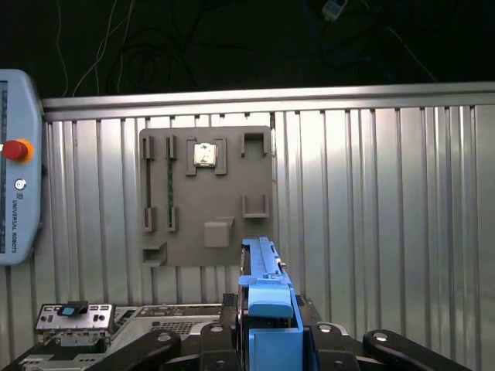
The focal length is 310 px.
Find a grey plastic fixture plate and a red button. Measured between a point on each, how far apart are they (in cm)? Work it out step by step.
Grey plastic fixture plate: at (206, 193), depth ≈ 47.8 cm
Red button: at (14, 151), depth ≈ 43.5 cm
Gap in the image plane ≈ 27.8 cm
Depth gap = 47.8 − 43.5 = 4.3 cm
Straight-line distance = √(gap in the image plane² + depth gap²) = √(27.8² + 4.3²) = 28.1 cm
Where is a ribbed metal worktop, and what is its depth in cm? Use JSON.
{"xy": [386, 193], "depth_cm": 48.8}
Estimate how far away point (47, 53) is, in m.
1.349
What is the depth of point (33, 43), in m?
1.351
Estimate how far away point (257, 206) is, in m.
0.472
